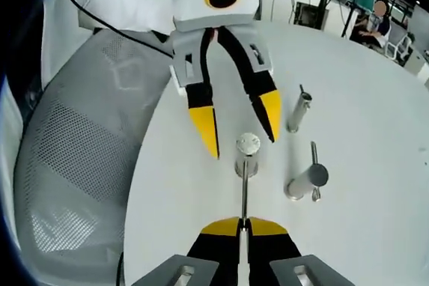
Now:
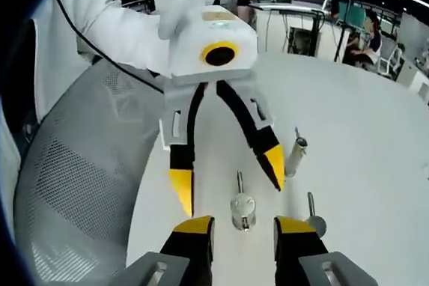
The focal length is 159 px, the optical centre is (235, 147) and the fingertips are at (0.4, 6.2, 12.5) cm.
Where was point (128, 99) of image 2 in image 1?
[129, 68]
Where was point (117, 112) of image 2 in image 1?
[118, 80]
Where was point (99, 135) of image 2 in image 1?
[100, 101]
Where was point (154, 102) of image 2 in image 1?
[155, 70]
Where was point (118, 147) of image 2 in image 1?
[120, 112]
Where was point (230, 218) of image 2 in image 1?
[233, 164]
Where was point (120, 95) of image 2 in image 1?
[121, 65]
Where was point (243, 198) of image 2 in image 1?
[249, 137]
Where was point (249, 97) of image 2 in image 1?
[249, 43]
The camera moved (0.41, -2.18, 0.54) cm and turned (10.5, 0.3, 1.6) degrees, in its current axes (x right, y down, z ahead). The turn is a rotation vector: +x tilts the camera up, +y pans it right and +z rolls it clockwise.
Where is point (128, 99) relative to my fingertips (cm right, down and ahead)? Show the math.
In image 1: (129, 68)
Lens distortion: too large to triangulate
Depth ≈ 22.4 cm
Right of the camera ≈ -18.9 cm
Down from the camera ≈ -8.6 cm
From the fingertips = (right, down, depth) − fingertips = (-18.9, -8.6, 22.4) − (0.4, 6.2, 12.5) = (-19.3, -14.8, 9.9) cm
Is that point where the fingertips would close? no
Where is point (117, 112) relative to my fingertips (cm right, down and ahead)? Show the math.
In image 1: (118, 80)
Lens distortion: too large to triangulate
Depth ≈ 20.8 cm
Right of the camera ≈ -20.0 cm
Down from the camera ≈ -5.9 cm
From the fingertips = (right, down, depth) − fingertips = (-20.0, -5.9, 20.8) − (0.4, 6.2, 12.5) = (-20.4, -12.1, 8.3) cm
Is that point where the fingertips would close? no
